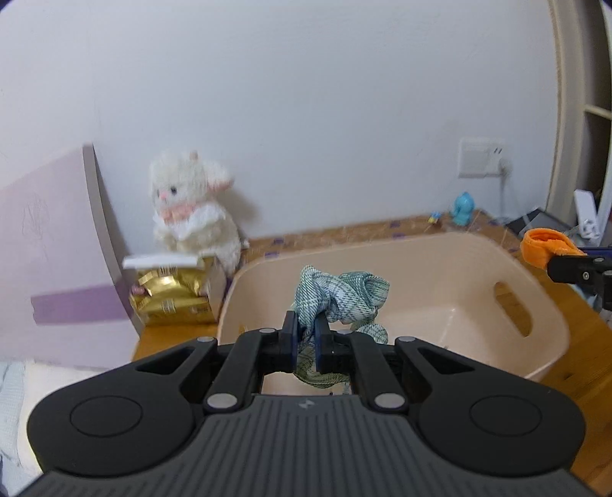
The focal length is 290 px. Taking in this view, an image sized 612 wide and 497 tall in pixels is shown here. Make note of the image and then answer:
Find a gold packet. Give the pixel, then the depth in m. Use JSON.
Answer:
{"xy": [172, 298], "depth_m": 0.377}

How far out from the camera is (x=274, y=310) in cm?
33.2

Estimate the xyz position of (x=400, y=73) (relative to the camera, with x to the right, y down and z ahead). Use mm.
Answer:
(181, -340, 458)

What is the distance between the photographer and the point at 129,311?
53.0 centimetres

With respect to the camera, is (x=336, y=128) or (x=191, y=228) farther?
(x=336, y=128)

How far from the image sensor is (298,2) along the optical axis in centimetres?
37.2

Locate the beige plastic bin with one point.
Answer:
[551,337]

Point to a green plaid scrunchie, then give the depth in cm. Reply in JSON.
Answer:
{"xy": [340, 294], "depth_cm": 14.7}

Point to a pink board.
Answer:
[50,260]

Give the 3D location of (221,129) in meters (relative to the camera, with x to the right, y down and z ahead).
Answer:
(-0.159, -0.220, 0.479)

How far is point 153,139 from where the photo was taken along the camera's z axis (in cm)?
46.5

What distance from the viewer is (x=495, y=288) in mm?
280

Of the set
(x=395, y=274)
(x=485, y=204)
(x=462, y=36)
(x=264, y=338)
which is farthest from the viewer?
(x=485, y=204)

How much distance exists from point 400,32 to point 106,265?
74.4 centimetres

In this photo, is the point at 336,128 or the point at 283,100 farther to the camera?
the point at 336,128

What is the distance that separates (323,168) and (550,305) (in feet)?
1.49

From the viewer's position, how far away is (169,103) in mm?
436

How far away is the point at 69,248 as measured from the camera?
452mm

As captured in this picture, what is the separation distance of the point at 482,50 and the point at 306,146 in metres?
0.47

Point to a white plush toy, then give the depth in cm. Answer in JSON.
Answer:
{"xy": [191, 206], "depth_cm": 43.4}

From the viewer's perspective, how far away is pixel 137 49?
367 mm

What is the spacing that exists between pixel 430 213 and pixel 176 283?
21.65 inches
